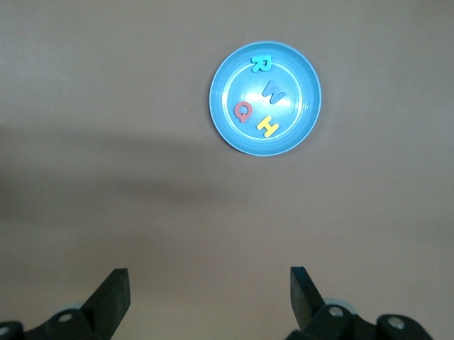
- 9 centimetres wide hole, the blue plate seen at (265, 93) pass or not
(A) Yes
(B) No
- B
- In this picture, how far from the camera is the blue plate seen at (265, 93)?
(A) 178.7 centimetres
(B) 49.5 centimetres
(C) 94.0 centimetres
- B
